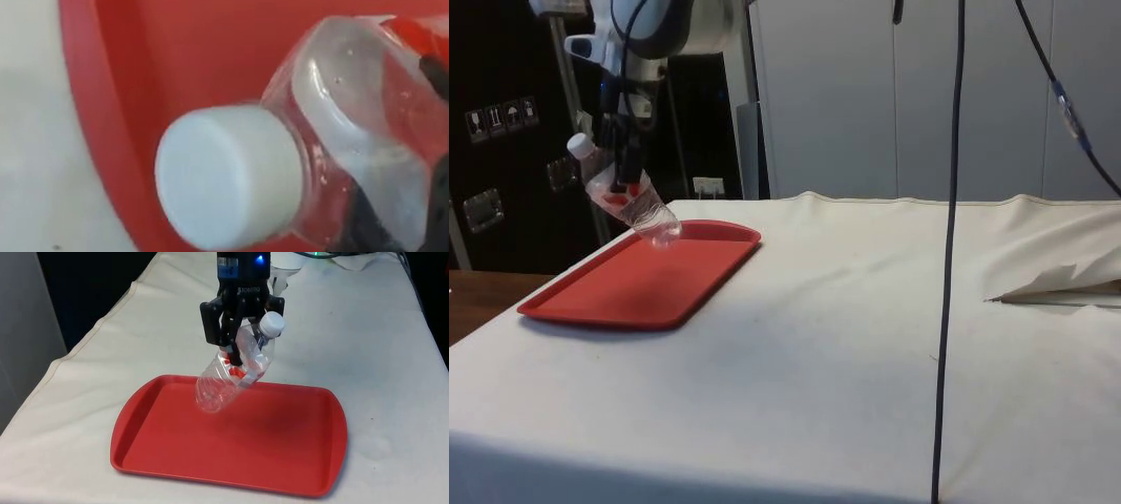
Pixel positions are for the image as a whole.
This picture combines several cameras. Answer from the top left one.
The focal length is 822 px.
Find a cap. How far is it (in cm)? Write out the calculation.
Location: (228, 177)
Endpoints: (157, 186), (303, 170)
Size in the image = √((303 − 157)² + (186 − 170)²) = 147 px
Physical size ≈ 4.4 cm
Depth = focal length × physical size ÷ size in the image = 822 × 4.4 ÷ 147 = 24.6 cm
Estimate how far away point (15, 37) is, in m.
0.417
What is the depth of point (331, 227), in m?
0.268
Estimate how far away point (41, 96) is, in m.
0.427
